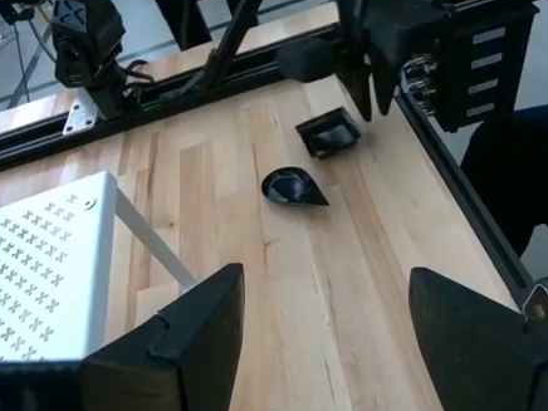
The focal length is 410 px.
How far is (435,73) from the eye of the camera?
23.91 inches

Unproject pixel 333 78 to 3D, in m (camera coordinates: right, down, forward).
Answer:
(0.080, -0.169, 0.541)

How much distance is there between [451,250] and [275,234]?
6.43 inches

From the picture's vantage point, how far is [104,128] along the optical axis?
0.593 metres

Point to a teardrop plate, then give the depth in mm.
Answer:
(293,187), 418 mm

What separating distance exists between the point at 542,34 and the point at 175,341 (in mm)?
2225

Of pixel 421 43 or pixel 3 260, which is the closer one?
pixel 3 260

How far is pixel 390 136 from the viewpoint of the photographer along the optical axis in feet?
1.462

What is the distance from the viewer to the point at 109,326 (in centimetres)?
38.9

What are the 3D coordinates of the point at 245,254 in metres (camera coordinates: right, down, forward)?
(-0.027, 0.048, 0.398)

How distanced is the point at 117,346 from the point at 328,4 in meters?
0.705

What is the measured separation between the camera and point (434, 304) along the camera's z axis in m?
0.088

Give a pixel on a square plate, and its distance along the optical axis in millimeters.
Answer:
[329,135], 456 millimeters

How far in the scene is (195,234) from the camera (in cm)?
43.4

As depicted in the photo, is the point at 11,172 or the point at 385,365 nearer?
the point at 385,365

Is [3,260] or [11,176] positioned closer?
[3,260]

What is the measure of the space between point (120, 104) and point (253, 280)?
354 millimetres

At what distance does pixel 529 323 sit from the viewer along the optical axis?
2.80 inches

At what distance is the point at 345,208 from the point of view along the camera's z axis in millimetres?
400
